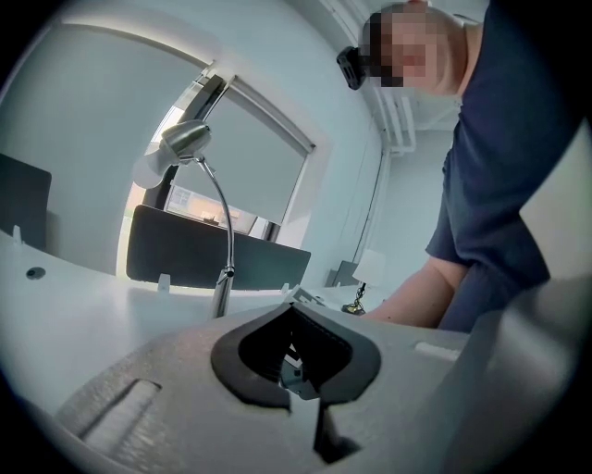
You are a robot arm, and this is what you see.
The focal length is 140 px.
Which one is more distant from the lens: point (315, 155) or point (419, 182)? Reply in plain English. Point (419, 182), by depth.
How far is it from point (172, 180) over to point (274, 283) in m? Reply in plain English. Roughly 0.701 m in a straight line.
Which one is deeper in the image, point (274, 283) or point (203, 263)? Reply in plain English. That's point (274, 283).
which is nearer, point (396, 243) or point (344, 186)
Reply in plain English. That's point (344, 186).
